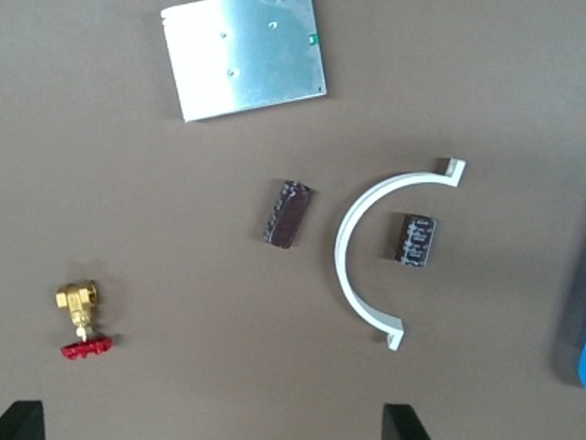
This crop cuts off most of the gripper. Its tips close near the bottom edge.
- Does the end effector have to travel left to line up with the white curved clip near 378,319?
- No
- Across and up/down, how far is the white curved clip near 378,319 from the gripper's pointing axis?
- Right by 0.139 m, then down by 0.075 m
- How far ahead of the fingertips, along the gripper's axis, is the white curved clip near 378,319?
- 0.406 m
